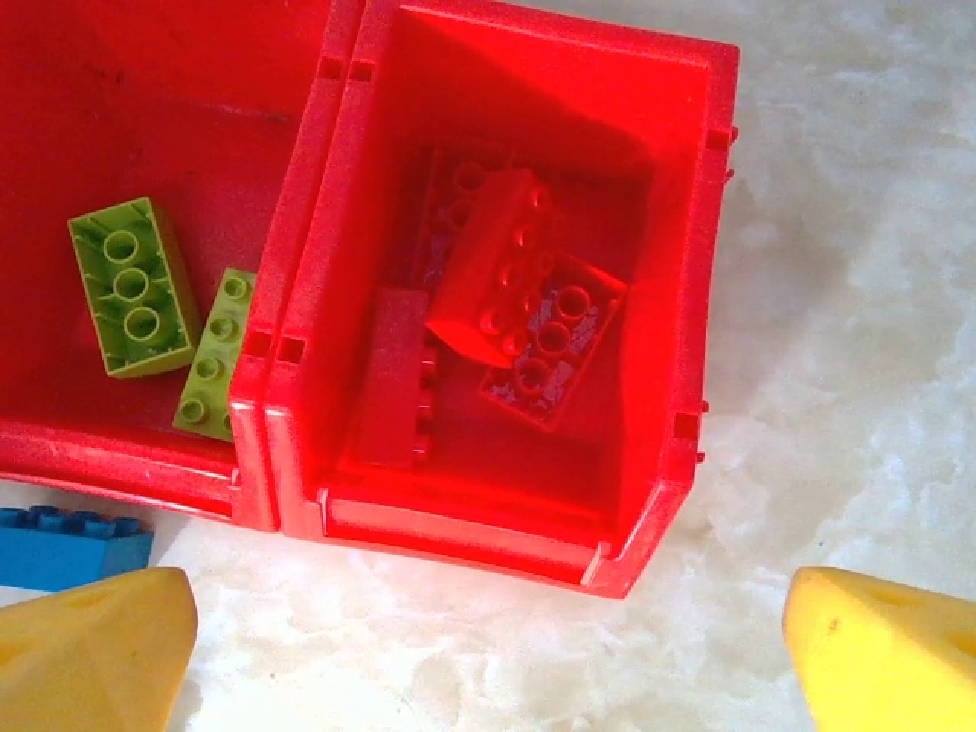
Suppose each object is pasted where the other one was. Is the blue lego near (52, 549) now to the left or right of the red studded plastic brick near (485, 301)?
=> right
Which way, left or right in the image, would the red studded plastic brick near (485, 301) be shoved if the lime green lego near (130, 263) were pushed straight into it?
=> right
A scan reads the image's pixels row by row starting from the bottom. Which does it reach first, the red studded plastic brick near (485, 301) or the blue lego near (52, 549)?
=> the blue lego
